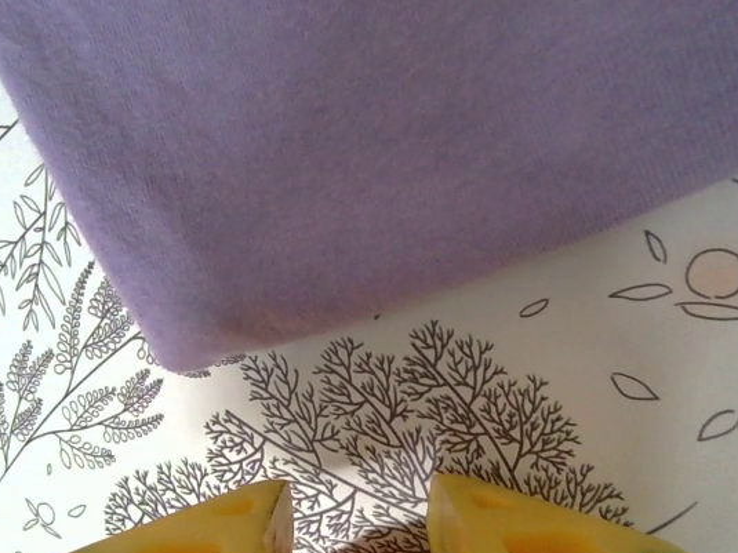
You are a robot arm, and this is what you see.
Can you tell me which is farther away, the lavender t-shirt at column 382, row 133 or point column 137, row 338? point column 137, row 338
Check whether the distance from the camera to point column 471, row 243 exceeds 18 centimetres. no
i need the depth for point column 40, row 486 12.5 centimetres
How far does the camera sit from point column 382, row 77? 7.1 centimetres
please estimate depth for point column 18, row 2 8.0 centimetres
